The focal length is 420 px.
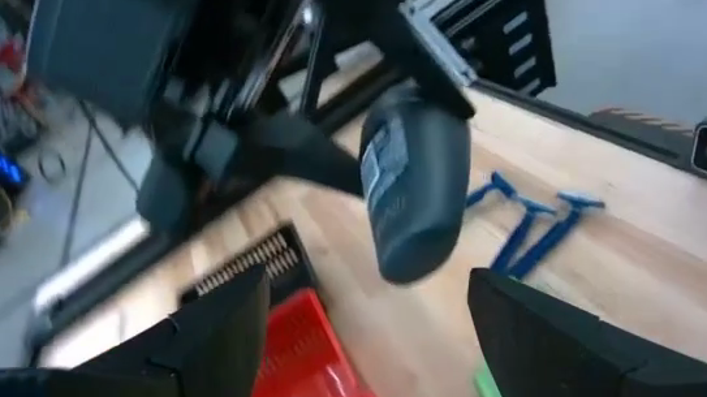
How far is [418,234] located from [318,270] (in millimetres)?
359

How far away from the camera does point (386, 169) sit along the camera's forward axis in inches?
5.72

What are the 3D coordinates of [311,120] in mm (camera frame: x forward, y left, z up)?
(644, 64, 119)

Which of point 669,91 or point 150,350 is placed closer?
point 150,350

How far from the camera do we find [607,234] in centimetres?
35.2

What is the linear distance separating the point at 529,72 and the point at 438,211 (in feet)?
2.373

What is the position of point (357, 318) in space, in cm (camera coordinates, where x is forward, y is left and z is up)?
(40.1, -0.3, -11.5)

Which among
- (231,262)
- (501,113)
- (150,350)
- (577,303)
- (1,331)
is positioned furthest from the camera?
(1,331)

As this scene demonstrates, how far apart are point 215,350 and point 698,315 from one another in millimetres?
335

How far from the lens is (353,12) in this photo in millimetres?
148

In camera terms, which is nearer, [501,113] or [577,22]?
[501,113]

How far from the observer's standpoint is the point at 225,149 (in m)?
0.168

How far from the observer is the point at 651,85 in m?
1.662

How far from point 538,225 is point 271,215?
34.2cm

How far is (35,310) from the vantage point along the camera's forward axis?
66.9 cm

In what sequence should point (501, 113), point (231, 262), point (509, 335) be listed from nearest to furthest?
point (509, 335) → point (231, 262) → point (501, 113)

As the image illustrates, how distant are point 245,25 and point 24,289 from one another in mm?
3149

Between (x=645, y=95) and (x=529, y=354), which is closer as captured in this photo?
(x=529, y=354)

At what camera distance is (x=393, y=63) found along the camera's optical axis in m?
0.157

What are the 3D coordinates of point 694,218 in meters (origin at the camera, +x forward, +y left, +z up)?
(0.331, -0.259, -0.015)

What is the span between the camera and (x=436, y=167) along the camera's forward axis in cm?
13.2

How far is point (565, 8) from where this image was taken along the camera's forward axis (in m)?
2.294

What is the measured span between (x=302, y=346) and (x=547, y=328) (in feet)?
1.152
